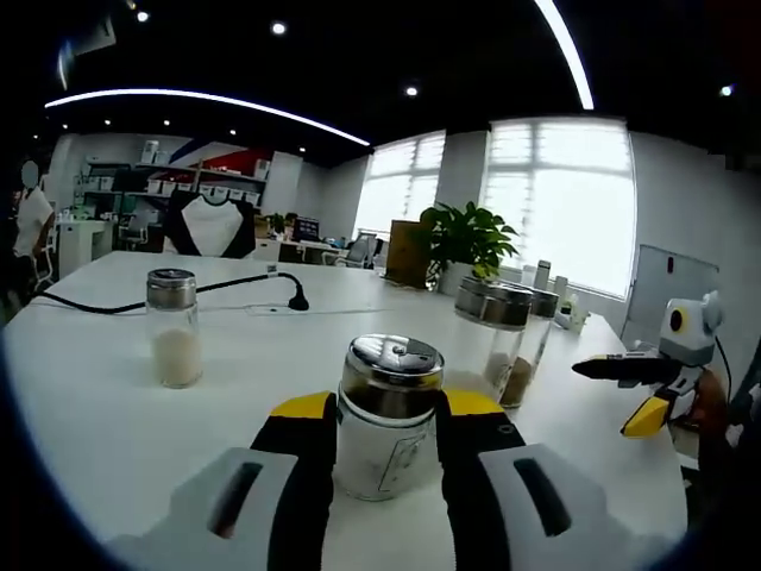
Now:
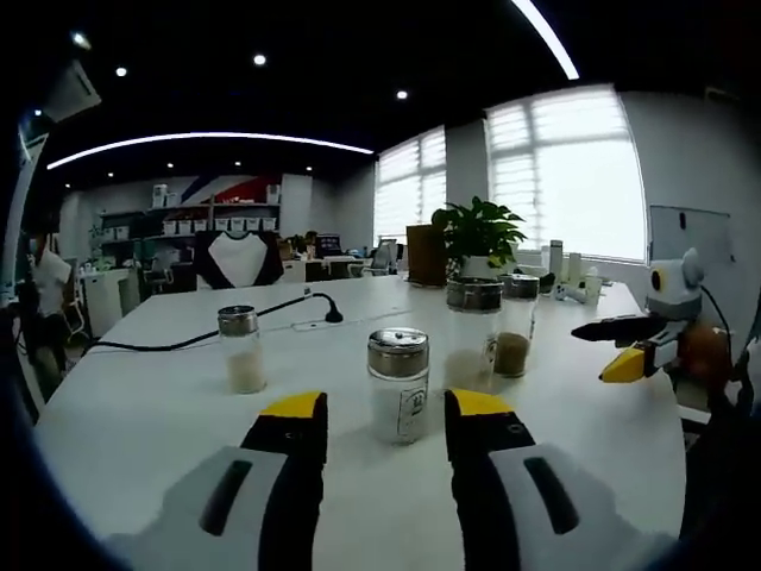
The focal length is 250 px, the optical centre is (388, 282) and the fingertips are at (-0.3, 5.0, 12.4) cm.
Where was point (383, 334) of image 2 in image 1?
[371, 344]
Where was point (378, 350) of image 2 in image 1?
[362, 367]
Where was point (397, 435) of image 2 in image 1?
[377, 492]
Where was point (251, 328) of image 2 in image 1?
[186, 301]
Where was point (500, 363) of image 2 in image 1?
[504, 392]
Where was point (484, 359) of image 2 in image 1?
[495, 390]
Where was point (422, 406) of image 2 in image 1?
[417, 453]
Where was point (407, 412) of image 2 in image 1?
[398, 464]
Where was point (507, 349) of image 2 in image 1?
[509, 374]
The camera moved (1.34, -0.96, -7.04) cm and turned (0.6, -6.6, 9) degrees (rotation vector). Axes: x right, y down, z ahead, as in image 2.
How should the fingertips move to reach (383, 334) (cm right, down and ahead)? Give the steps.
In image 1: (371, 344)
Lens distortion: small
Corrected for the turn = (371, 344) rotated by (-0.6, 6.6, -9) degrees = (410, 346)
Parallax in x = 410 − 383 = 27 px
Pixels from centre = 410 − 388 = 22 px
Depth = (focal length × move right − pixels from centre × move ahead) / parallax = (250 × 1.34 − 22 × (-7.04)) / 27 = (335 − (-154.88)) / 27 = 489.88 / 27 = 18.1 cm
Right of the camera = (x − centre x) × depth / focal length = (383 − 388) × 18.1 / 250 = -0.4 cm
Down from the camera = (y − centre y) × depth / focal length = (334 − 282) × 18.1 / 250 = 3.8 cm
Offset = (right, down, depth) − fingertips = (-0.4, 3.8, 18.1) − (-0.3, 5.0, 12.4) = (-0.1, -1.2, 5.7) cm
Between the fingers? no
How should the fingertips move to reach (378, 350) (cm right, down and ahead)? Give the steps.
In image 1: (362, 367)
Lens distortion: small
Corrected for the turn = (362, 367) rotated by (-0.6, 6.6, -9) degrees = (405, 370)
Parallax in x = 405 − 378 = 27 px
Pixels from centre = 405 − 388 = 17 px
Depth = (focal length × move right − pixels from centre × move ahead) / parallax = (250 × 1.34 − 17 × (-7.04)) / 27 = (335 − (-119.68)) / 27 = 454.68 / 27 = 16.8 cm
Right of the camera = (x − centre x) × depth / focal length = (378 − 388) × 16.8 / 250 = -0.7 cm
Down from the camera = (y − centre y) × depth / focal length = (350 − 282) × 16.8 / 250 = 4.6 cm
Offset = (right, down, depth) − fingertips = (-0.7, 4.6, 16.8) − (-0.3, 5.0, 12.4) = (-0.4, -0.4, 4.4) cm
Between the fingers? no
